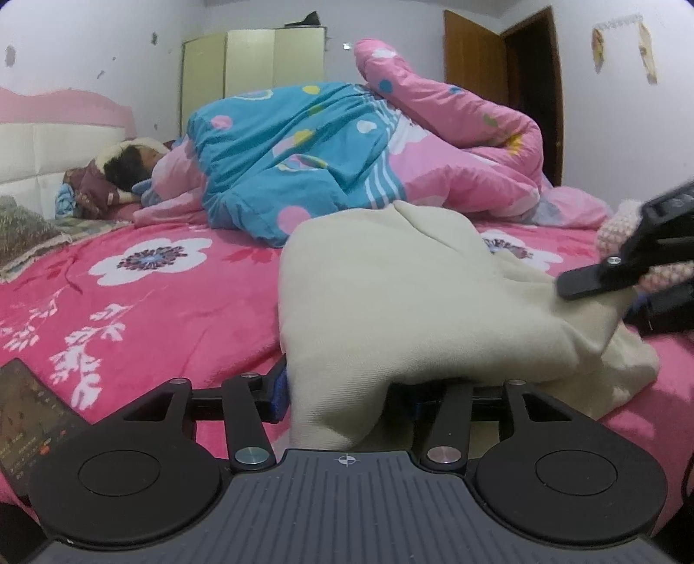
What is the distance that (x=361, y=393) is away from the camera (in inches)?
4.01

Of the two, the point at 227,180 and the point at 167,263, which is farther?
the point at 227,180

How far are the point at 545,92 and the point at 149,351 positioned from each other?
9.342 ft

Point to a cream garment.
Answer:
(391, 282)

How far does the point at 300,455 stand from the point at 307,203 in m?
0.56

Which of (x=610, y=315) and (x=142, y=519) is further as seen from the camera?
(x=610, y=315)

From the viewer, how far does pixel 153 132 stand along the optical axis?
1.61 metres

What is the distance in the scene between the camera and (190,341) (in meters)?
0.25

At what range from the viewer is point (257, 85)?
1.92 meters

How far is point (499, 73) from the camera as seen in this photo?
2252mm

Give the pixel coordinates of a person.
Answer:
[126,163]

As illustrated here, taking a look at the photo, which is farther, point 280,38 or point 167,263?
point 280,38

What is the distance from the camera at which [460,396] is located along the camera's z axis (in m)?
0.09

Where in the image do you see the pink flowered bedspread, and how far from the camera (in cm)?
[174, 304], 31.9 cm

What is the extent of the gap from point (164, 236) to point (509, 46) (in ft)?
10.56

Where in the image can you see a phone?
(31, 417)

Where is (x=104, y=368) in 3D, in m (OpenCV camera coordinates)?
(-0.191, 0.064, 0.196)

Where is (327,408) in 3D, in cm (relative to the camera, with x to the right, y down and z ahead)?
(-0.7, 4.0, 10.2)

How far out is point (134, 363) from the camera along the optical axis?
0.21 meters

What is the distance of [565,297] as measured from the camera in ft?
0.44

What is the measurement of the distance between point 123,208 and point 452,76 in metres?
2.53
